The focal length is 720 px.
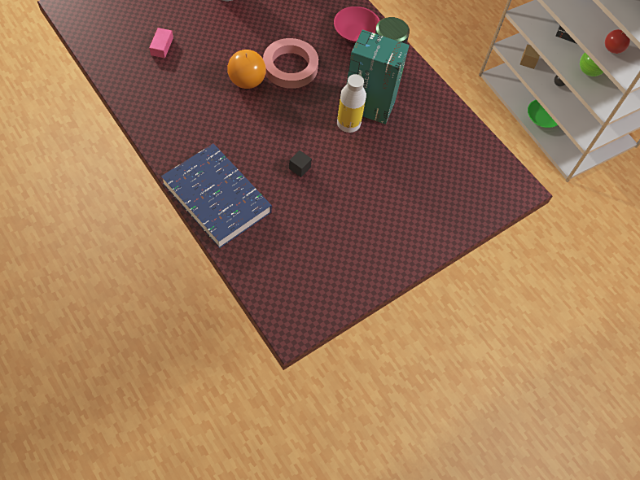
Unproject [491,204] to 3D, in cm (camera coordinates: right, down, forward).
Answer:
(32.6, -6.7, 137.2)

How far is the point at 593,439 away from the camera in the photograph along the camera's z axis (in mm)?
2017

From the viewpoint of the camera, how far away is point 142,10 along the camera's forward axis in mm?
1544

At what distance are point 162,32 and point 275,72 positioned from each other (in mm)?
253

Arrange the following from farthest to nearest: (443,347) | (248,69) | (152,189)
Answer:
(152,189) → (443,347) → (248,69)

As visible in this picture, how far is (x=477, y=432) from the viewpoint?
200.5 centimetres

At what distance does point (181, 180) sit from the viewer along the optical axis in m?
1.32

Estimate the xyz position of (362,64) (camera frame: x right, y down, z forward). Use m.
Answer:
(0.079, -0.322, 1.325)

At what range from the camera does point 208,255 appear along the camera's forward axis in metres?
1.29

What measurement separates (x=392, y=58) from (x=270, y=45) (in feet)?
1.00

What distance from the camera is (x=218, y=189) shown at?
4.320ft

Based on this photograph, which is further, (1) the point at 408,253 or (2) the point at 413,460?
(2) the point at 413,460

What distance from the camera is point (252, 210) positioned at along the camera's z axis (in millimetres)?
1302

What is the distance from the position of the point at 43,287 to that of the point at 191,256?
0.44 metres

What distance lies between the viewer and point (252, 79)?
1.42 metres

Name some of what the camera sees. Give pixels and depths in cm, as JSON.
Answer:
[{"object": "block", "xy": [161, 42], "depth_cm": 147.5}, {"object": "box", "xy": [378, 72], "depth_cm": 132.6}, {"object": "bottle", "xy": [352, 104], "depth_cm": 135.3}]

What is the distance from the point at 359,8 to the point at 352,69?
0.28m

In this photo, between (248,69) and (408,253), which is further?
(248,69)
